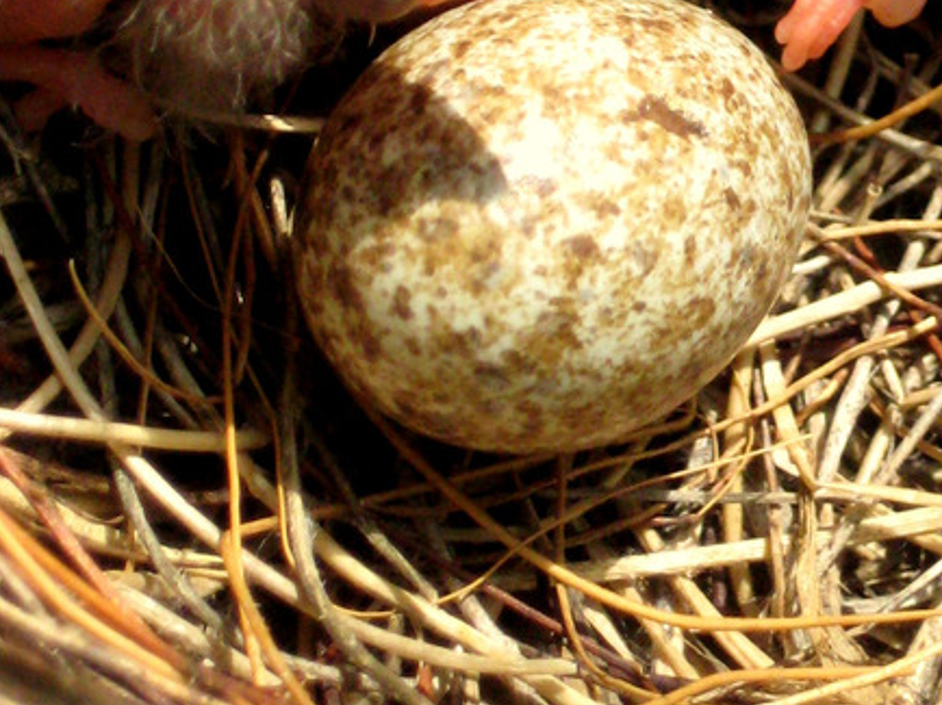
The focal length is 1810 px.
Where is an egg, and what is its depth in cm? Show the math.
Position in the image: (550, 218)
Opposite edges: (315, 339), (784, 96)
Apparent size = √((784 − 315)² + (339 − 96)²) = 528 px
Actual size ≈ 2.2 cm
Distance = focal length × actual size / apparent size = 1810 × 2.2 / 528 = 7.5 cm
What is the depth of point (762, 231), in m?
0.08
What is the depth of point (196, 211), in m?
0.09
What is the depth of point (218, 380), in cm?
8.5
